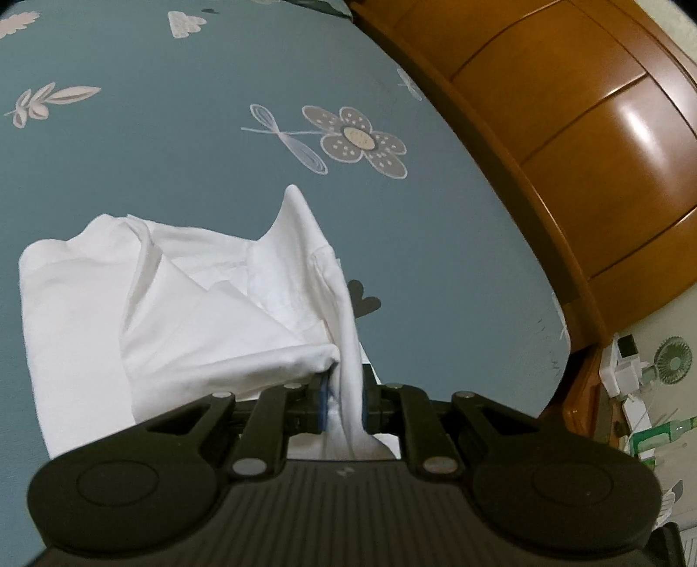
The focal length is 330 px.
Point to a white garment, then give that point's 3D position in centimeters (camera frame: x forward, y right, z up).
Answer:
(196, 332), at (16.8, -8.3, -2.1)

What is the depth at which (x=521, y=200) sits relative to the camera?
53.8 centimetres

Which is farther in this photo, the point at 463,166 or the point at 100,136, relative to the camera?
the point at 463,166

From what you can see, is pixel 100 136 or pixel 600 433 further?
pixel 600 433

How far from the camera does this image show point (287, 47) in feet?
1.461

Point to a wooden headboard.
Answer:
(566, 153)

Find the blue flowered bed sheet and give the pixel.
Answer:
(174, 131)

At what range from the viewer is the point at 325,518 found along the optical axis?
0.158ft

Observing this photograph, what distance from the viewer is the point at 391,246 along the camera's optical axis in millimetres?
339

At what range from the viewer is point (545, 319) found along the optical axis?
46.4 centimetres

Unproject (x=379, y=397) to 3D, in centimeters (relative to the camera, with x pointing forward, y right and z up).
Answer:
(10.7, 1.2, -3.5)

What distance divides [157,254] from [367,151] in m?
0.308

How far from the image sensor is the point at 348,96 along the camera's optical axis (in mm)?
453

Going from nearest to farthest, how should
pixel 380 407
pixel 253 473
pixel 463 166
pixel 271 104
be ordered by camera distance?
1. pixel 253 473
2. pixel 380 407
3. pixel 271 104
4. pixel 463 166

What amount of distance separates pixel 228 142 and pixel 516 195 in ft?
1.691

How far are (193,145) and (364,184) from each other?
7.73 inches

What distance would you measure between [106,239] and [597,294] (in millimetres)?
688

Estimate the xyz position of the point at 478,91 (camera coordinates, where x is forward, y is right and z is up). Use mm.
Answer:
(550, 283, 431)

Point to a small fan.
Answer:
[673,362]

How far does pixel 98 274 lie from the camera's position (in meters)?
0.171

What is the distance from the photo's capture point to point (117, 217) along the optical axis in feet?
0.641
